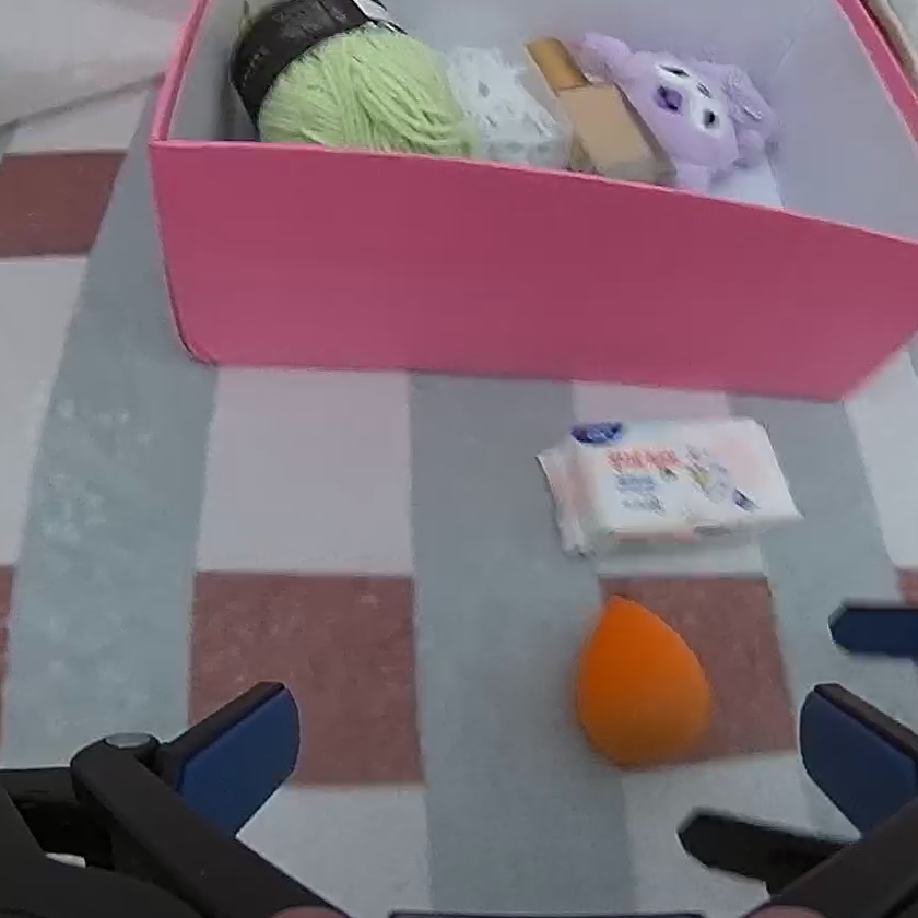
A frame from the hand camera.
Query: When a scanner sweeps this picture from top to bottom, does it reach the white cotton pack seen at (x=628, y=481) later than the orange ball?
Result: No.
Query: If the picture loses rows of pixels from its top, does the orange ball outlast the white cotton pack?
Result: Yes.
